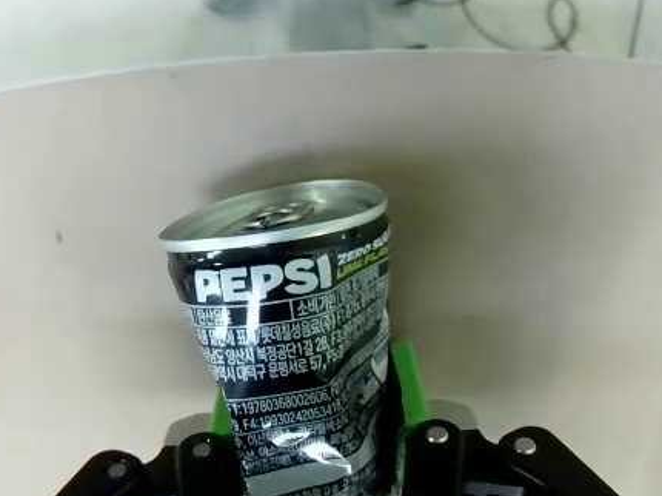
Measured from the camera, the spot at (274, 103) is 5.6 inches away.
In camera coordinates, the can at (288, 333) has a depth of 4.1 inches.
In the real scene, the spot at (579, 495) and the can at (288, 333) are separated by 2.5 inches, point to point.
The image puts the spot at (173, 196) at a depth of 6.0 inches.
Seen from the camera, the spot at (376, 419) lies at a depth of 4.7 inches.
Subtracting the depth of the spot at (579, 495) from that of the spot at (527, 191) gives 2.3 inches.
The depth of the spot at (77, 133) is 5.8 inches.
